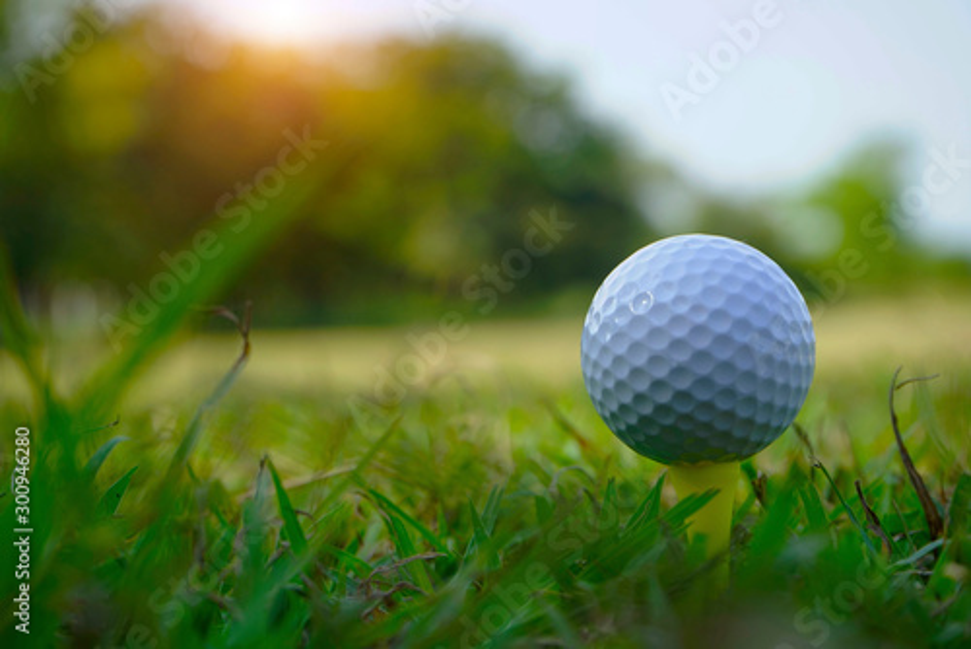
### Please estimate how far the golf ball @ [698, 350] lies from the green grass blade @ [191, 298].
approx. 0.097 m

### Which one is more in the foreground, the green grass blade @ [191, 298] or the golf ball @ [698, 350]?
the green grass blade

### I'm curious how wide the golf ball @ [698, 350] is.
approx. 0.042 m

